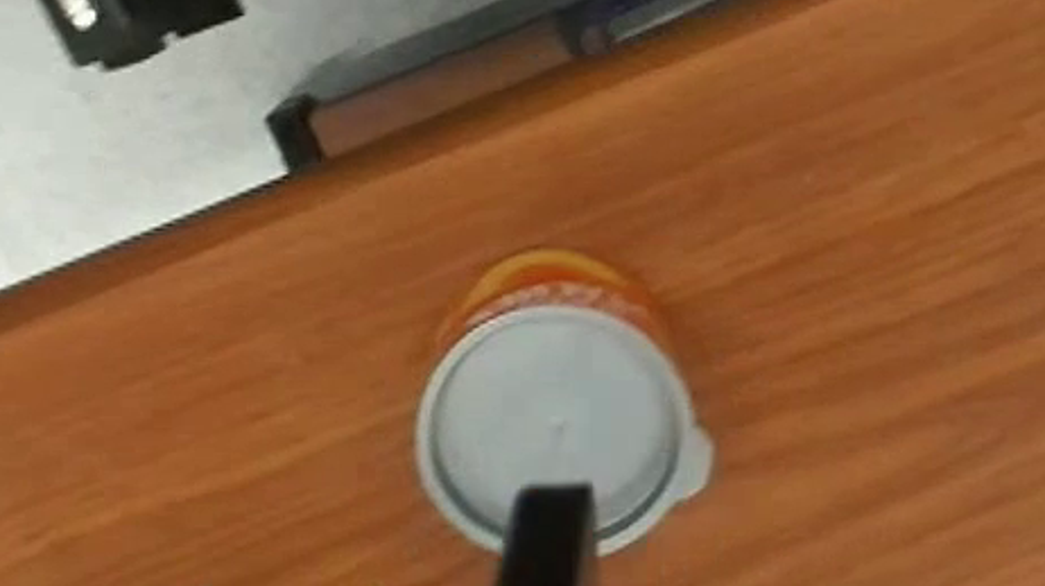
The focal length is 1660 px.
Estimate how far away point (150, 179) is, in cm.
112.1
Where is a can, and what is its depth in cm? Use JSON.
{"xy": [559, 410], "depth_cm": 38.6}
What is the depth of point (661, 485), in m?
0.393
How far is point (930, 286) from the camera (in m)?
0.448
